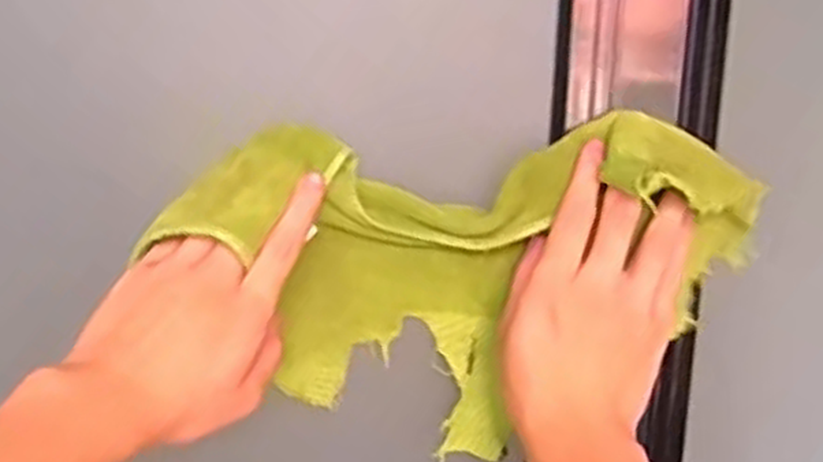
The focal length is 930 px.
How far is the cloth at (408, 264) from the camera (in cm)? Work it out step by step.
Opposite edges: (128, 260), (749, 232)
True span ≈ 31.7 cm
Span in the image = √((749 - 128)² + (260 - 232)²) = 622 px
Depth = focal length × true span / span in the image = 930 × 31.7 / 622 = 47.4 cm
